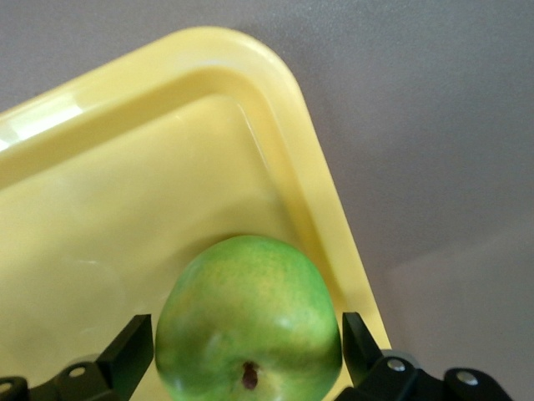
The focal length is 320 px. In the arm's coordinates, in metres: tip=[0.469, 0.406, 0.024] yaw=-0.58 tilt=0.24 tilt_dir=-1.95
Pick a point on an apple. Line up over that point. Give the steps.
Apple: pixel (251, 326)
Spot straight below the gripper: (247, 319)
Gap right in the image ≈ 0.003 m
Gap up in the image ≈ 0.028 m, ignoring height (the point only appears below the landing spot because of the viewpoint)
Image right, in the arm's axes = (cos(yaw), sin(yaw)) = (cos(-0.58), sin(-0.58)) = (0.836, -0.548)
Image up, in the arm's axes = (-sin(yaw), cos(yaw)) = (0.548, 0.836)
Move = gap right · image right + gap up · image up = 0.003 · (0.836, -0.548) + 0.028 · (0.548, 0.836) = (0.018, 0.022) m
Target = tip + move = (0.469, 0.406) + (0.018, 0.022) = (0.487, 0.428) m
Distance to move = √(0.018² + 0.022²) = 0.028 m
Lined up already (within 0.02 m)? 0.028 ≥ 0.02, so no
